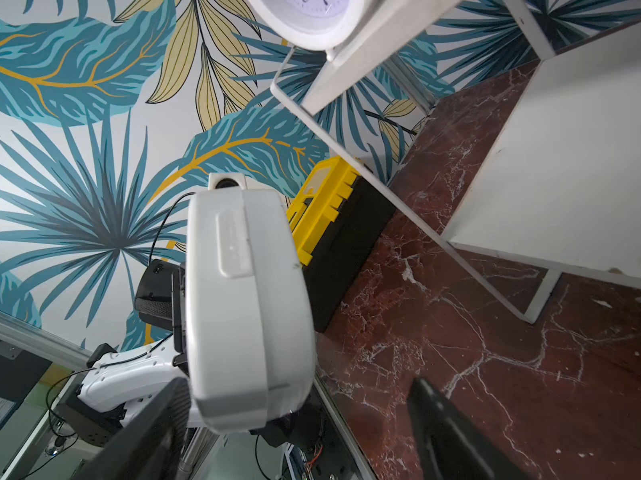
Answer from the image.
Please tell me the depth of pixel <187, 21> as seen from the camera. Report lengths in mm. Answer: The z-distance from the camera to pixel <187, 21> is 564 millimetres.
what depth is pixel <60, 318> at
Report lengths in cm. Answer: Pixel <60, 318> sits 55.6 centimetres from the camera.
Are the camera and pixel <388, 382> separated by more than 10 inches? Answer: Yes
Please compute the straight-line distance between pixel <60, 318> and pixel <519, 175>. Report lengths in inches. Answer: The actual distance between pixel <60, 318> and pixel <519, 175> is close to 33.0 inches.
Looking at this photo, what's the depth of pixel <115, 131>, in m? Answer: In this image, the depth of pixel <115, 131> is roughly 0.540 metres.
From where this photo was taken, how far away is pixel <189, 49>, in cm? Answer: The distance from the camera to pixel <189, 49> is 57.3 centimetres.
